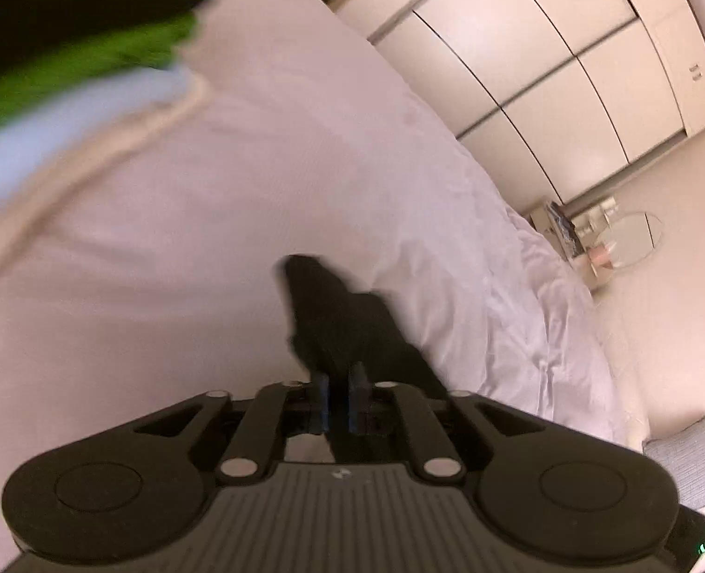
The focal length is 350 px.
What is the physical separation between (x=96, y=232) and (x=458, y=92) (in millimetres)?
1901

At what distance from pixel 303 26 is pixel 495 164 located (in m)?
1.583

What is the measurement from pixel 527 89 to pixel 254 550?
2054 mm

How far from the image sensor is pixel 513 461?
0.060m

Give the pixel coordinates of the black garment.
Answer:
[345,321]

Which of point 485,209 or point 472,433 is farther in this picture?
point 485,209

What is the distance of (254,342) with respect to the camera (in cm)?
25.6

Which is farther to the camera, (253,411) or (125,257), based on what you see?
(125,257)

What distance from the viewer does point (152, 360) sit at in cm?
18.8

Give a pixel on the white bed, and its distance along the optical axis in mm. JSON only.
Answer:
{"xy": [210, 247], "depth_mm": 262}

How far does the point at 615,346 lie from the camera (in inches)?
49.50

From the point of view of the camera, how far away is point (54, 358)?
13.8 cm

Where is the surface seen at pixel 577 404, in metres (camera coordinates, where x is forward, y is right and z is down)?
(0.706, 0.571, 0.297)

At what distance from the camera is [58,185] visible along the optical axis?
150 millimetres

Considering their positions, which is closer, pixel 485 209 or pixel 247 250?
pixel 247 250

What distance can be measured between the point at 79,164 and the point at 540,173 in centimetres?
216.7

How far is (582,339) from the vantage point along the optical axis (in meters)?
0.861

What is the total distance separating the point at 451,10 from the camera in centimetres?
129.0

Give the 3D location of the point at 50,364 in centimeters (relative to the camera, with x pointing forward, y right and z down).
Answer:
(13.4, -16.7, 4.3)
